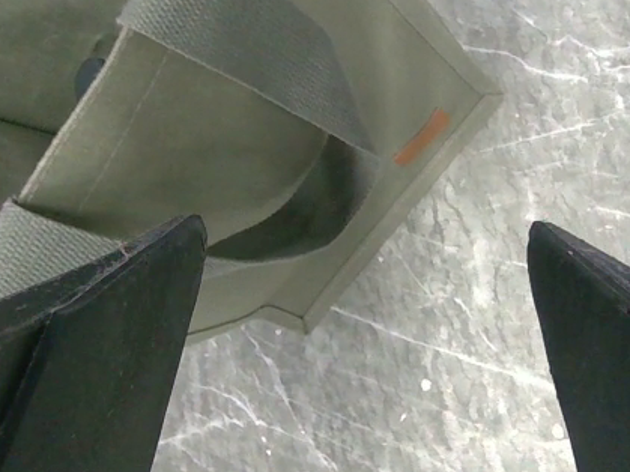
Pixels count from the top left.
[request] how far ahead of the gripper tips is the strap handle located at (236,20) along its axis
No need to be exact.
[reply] 0.08 metres
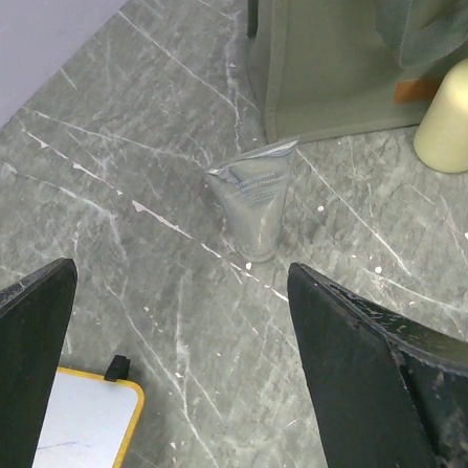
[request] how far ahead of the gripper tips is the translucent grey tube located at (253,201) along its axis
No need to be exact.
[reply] 0.16 metres
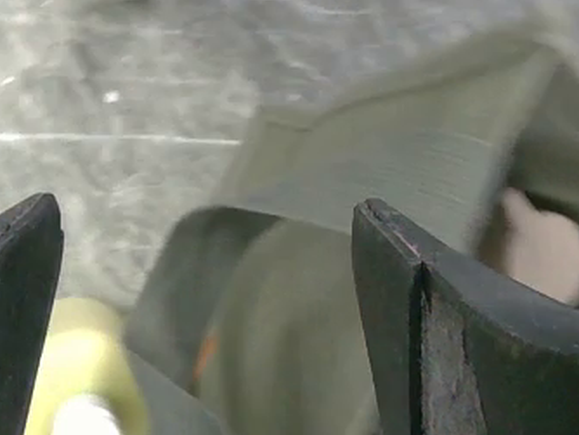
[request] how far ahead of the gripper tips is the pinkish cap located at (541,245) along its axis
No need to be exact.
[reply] 0.09 metres
